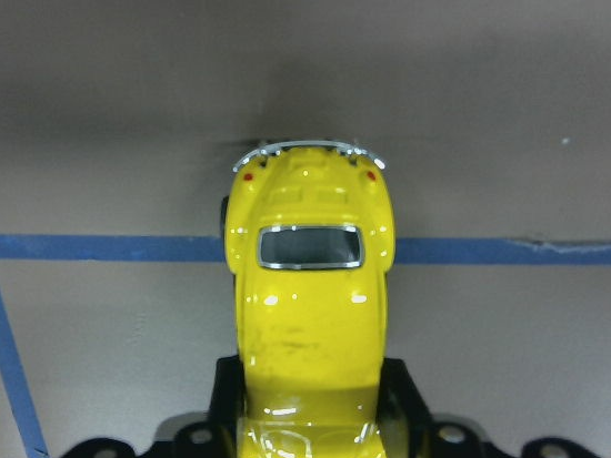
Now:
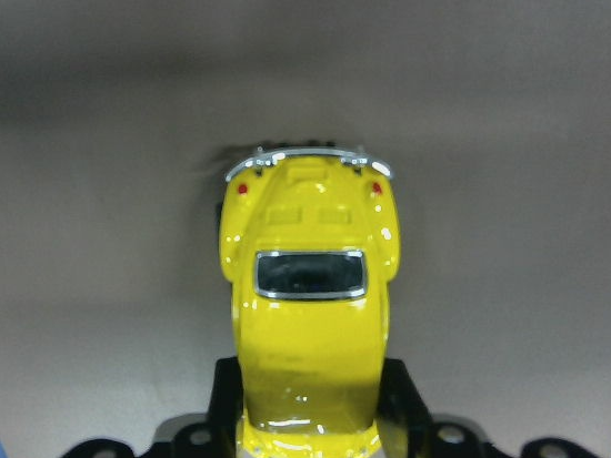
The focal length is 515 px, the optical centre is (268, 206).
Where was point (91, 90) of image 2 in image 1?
out of view
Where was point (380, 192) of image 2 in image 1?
moved
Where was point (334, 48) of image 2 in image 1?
out of view
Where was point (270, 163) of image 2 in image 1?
moved
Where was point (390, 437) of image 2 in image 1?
moved
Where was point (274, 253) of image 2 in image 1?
moved
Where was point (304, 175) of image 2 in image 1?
moved
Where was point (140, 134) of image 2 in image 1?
out of view
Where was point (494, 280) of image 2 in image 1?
out of view
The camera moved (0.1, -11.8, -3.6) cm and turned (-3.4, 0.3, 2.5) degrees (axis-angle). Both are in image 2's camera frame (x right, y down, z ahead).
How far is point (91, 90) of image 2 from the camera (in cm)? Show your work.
Match in image 1: out of view, so can't triangulate
Depth by eye ≈ 13.2 cm
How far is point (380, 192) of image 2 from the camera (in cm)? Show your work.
Match in image 1: it moved, so can't triangulate
Depth by eye ≈ 12.5 cm
